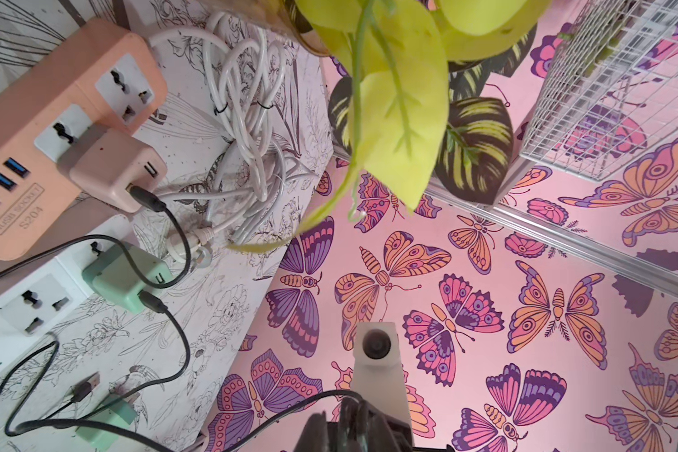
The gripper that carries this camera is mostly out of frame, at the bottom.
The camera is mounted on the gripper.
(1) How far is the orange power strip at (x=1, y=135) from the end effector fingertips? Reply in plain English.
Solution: The gap from the gripper tips to the orange power strip at (x=1, y=135) is around 23.8 cm.
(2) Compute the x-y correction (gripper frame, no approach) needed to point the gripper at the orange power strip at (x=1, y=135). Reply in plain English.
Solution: To center the orange power strip at (x=1, y=135) on the tool axis, the gripper moves 19.4 cm left and 7.0 cm up.
